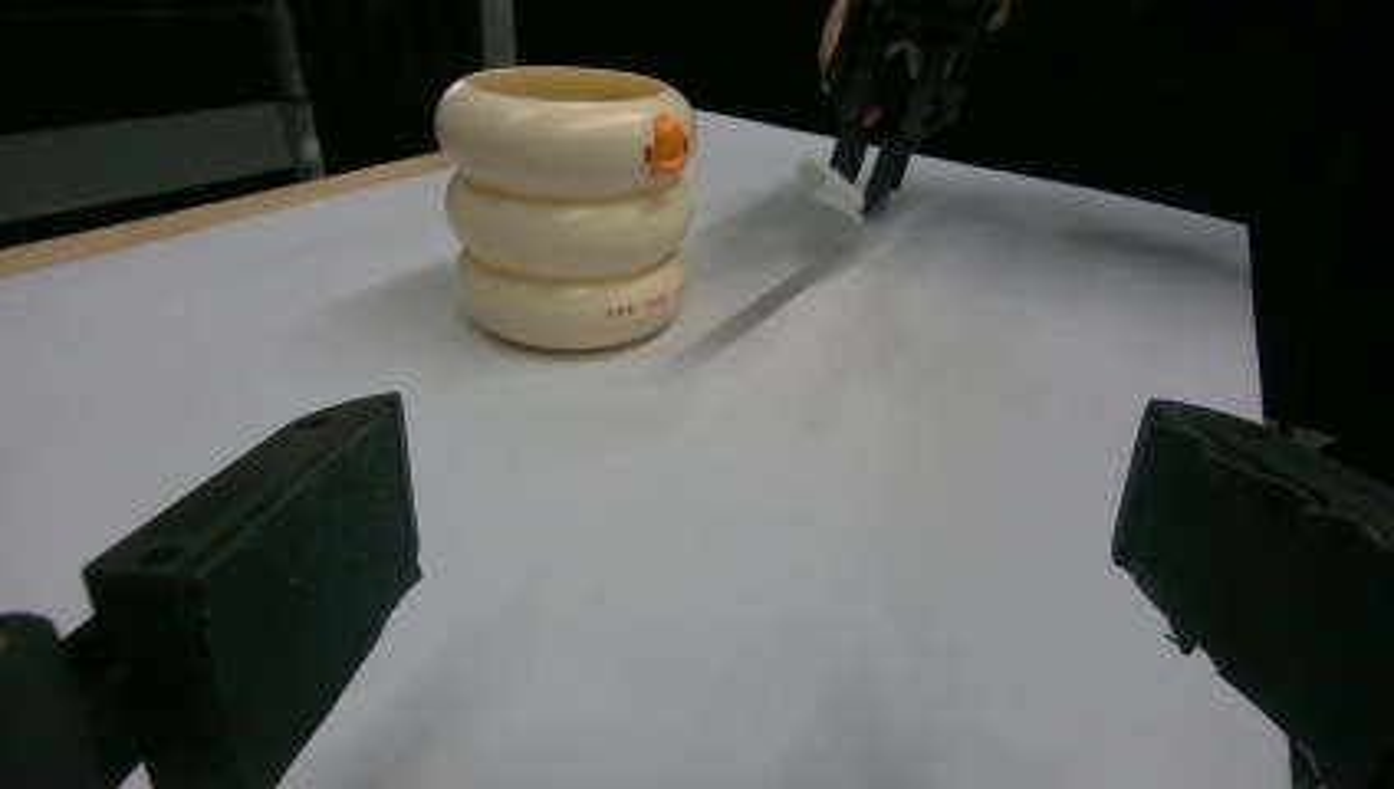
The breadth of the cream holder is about 4 in.
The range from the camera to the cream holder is 11 in.
